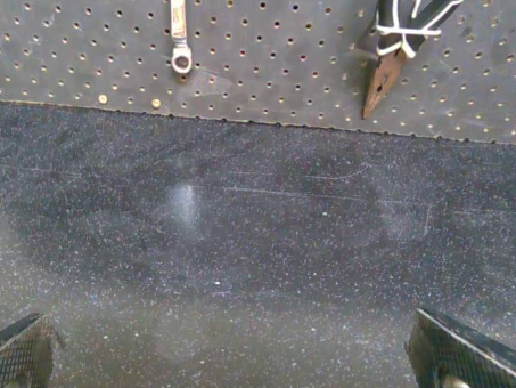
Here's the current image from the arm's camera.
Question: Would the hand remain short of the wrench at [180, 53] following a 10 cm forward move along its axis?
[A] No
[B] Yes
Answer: B

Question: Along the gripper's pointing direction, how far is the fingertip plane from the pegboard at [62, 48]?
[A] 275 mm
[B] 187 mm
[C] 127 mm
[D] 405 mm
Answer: A

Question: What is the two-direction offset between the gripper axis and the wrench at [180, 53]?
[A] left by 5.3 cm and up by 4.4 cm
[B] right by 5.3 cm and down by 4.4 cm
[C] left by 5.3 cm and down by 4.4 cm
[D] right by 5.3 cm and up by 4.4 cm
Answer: A

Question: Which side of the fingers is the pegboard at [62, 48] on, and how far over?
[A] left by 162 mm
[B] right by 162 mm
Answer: A

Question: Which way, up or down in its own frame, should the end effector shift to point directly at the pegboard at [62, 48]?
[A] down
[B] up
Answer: B

